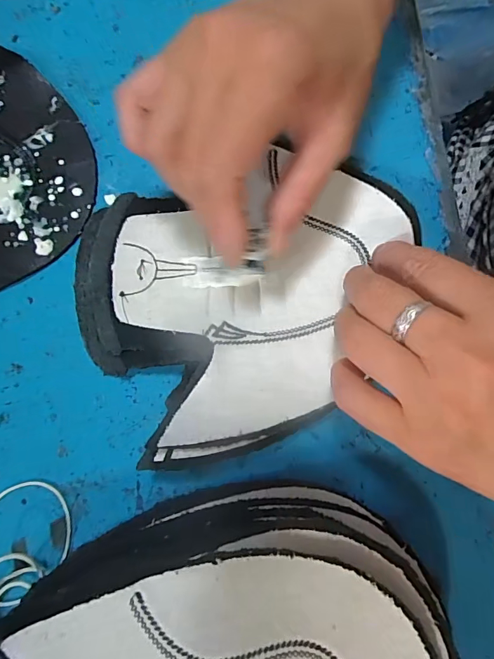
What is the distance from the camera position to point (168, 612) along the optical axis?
0.164 meters

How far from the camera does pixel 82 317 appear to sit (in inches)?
8.94

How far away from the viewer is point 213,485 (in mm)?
211

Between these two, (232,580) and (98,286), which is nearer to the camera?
(232,580)

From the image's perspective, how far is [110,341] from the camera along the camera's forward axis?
217mm

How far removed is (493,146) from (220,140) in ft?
0.799

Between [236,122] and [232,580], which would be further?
[232,580]

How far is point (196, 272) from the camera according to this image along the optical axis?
0.222m

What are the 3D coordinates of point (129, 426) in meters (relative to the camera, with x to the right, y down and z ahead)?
(-0.061, 0.051, 0.218)

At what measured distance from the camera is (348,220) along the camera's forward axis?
227 millimetres

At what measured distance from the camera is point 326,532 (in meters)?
0.179

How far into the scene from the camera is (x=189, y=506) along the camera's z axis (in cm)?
20.7

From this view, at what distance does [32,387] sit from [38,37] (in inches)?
8.66

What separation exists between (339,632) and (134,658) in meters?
0.078

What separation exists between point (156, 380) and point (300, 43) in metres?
0.163

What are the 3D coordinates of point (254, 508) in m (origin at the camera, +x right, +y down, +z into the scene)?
(0.004, 0.084, 0.198)

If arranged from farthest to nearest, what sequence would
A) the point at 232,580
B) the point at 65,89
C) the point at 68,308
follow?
the point at 65,89 > the point at 68,308 > the point at 232,580

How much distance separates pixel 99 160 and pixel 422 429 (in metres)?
0.224

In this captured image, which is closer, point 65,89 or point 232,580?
point 232,580

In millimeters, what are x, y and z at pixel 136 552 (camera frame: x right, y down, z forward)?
(-49, 100, 188)

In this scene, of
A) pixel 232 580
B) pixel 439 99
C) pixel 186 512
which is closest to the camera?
pixel 232 580

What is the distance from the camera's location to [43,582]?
189mm

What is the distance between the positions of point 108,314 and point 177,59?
12.1 centimetres
